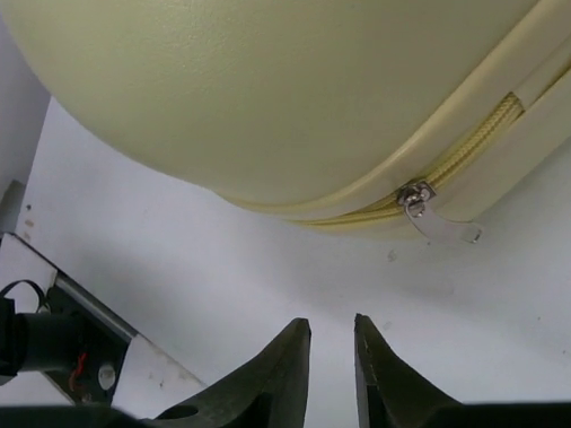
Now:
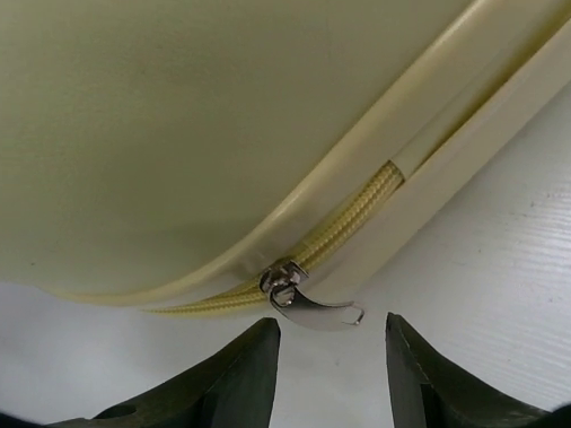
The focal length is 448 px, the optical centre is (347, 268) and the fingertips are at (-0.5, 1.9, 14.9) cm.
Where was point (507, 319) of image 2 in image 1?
out of view
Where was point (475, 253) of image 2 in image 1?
out of view
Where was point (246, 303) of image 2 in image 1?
[381, 218]
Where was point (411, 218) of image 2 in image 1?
[529, 150]
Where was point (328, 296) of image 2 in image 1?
[453, 214]
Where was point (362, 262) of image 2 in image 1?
[482, 189]
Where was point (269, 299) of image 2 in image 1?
[404, 212]
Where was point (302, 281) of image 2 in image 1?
[431, 199]
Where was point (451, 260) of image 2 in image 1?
out of view
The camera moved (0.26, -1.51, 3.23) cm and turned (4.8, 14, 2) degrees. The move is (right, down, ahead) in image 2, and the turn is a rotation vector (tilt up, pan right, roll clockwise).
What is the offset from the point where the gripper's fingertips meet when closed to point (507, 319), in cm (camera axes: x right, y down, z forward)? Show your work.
In image 1: out of view, so can't triangulate
Depth by eye ≈ 21.5 cm
Right of the camera = (x - centre x) · depth / focal length = (507 - 347) · 21.5 / 448 = 7.7 cm
Down from the camera = (y - centre y) · depth / focal length = (319 - 268) · 21.5 / 448 = 2.4 cm
From the fingertips = (right, down, depth) - fingertips = (7.7, 2.4, 21.5) - (-0.5, 1.9, 14.9) = (8.2, 0.5, 6.6) cm
Is that point where the fingertips would close? no
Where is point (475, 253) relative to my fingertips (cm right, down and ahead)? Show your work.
In image 1: out of view, so can't triangulate
Depth by eye ≈ 22.6 cm
Right of the camera = (x - centre x) · depth / focal length = (475 - 347) · 22.6 / 448 = 6.5 cm
Down from the camera = (y - centre y) · depth / focal length = (253 - 268) · 22.6 / 448 = -0.8 cm
From the fingertips = (right, down, depth) - fingertips = (6.5, -0.8, 22.6) - (-0.5, 1.9, 14.9) = (7.0, -2.7, 7.7) cm
Is that point where the fingertips would close? no
